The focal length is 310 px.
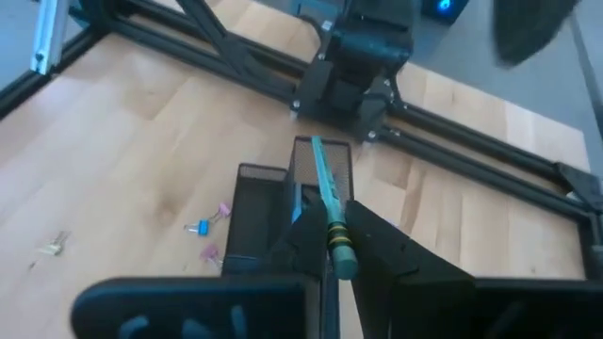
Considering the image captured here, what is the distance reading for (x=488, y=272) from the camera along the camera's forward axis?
351mm

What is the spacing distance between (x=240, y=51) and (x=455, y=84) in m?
0.359

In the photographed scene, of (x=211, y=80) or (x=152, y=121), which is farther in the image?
(x=211, y=80)

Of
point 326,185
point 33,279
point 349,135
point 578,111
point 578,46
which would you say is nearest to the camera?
point 326,185

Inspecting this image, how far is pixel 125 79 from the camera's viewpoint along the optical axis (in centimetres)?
40.4

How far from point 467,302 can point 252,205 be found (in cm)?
31.3

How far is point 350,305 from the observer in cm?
30.9

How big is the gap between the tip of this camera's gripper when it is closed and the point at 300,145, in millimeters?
175

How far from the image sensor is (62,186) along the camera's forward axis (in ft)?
1.049

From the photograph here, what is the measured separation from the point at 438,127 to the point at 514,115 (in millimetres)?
172

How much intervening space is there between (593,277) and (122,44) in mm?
684

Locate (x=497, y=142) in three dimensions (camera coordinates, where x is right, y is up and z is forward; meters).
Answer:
(0.284, 0.036, 0.435)

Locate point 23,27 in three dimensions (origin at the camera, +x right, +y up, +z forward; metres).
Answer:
(-0.378, 0.192, 0.415)

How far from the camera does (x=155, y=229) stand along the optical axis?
0.315m

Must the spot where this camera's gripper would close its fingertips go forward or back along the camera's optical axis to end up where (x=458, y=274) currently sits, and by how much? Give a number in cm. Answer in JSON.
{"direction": "back", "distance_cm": 5.3}

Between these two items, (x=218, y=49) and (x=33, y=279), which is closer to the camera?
(x=33, y=279)

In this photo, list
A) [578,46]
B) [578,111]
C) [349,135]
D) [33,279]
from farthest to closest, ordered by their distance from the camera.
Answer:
[578,46] → [578,111] → [349,135] → [33,279]

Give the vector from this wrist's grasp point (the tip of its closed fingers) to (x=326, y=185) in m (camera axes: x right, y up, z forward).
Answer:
(0.000, 0.011, 0.013)

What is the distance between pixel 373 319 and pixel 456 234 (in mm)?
347

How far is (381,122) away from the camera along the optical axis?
0.410 metres

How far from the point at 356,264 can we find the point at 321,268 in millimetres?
23

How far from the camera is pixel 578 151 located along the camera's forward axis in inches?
18.81

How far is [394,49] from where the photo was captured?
30.6 centimetres

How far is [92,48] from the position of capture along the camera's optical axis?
422 mm

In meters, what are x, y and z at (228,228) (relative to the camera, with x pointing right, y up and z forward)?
(-0.076, -0.064, 0.328)

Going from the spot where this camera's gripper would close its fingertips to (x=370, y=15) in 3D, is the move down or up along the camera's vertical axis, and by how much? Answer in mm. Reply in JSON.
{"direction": "up", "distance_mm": 169}

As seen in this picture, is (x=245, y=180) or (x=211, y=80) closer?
(x=245, y=180)
